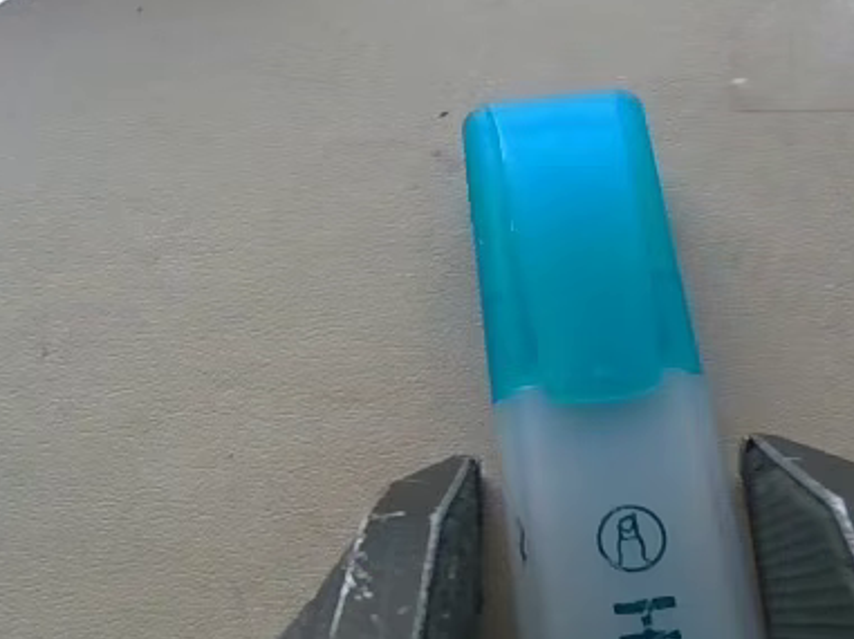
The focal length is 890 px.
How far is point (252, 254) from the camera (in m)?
0.122
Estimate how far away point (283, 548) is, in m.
0.103
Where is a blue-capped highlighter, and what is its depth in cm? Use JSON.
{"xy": [592, 346], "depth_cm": 9.9}
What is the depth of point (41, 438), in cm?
10.9
